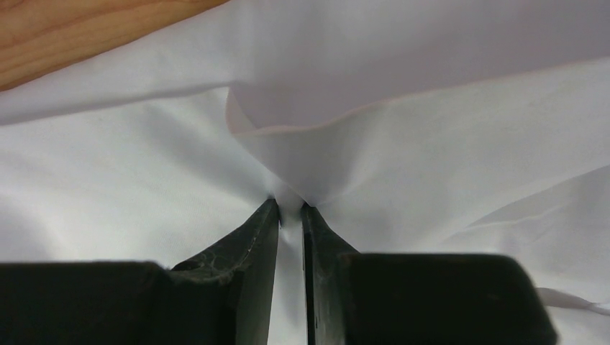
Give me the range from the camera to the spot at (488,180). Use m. 0.129 m
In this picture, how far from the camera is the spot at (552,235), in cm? 13.9 cm
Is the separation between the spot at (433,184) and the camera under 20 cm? yes
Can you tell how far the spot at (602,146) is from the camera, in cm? 11.9 cm
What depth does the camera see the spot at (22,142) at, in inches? 5.4 in
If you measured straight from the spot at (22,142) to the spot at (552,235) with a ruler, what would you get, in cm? 24.4 cm
